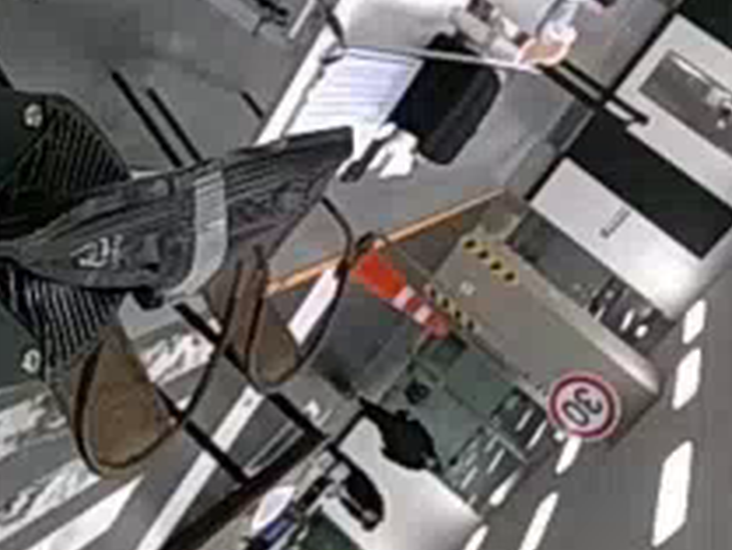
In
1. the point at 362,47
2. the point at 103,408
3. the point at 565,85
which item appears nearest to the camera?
the point at 362,47

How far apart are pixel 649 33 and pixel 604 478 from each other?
555.2 cm

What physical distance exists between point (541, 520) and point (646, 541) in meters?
3.02

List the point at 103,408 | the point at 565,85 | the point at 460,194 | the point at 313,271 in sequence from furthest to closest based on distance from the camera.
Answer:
the point at 460,194 > the point at 313,271 > the point at 565,85 > the point at 103,408

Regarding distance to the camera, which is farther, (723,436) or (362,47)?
(723,436)

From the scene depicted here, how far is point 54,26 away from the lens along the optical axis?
64.39 inches

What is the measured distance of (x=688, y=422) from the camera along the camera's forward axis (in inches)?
245.61

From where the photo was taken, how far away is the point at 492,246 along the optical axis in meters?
8.51

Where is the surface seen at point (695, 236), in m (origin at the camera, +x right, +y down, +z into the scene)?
(4.213, -0.498, 9.666)

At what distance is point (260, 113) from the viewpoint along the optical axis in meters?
2.56

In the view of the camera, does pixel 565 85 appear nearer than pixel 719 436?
Yes

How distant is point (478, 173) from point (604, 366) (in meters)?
2.49

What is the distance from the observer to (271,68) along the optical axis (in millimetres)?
2525

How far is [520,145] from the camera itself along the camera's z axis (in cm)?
808.8

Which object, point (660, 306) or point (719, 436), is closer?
point (719, 436)

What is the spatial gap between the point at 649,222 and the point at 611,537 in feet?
17.16

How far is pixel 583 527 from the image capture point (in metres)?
6.67

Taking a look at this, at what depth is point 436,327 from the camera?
5201mm

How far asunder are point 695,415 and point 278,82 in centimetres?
500.1

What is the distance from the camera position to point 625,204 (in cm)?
1000.2

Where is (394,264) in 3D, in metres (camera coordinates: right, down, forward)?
(0.196, -0.078, 5.321)

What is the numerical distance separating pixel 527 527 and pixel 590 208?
168.74 inches

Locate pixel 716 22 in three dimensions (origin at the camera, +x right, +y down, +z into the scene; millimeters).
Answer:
(4315, -3113, 9154)
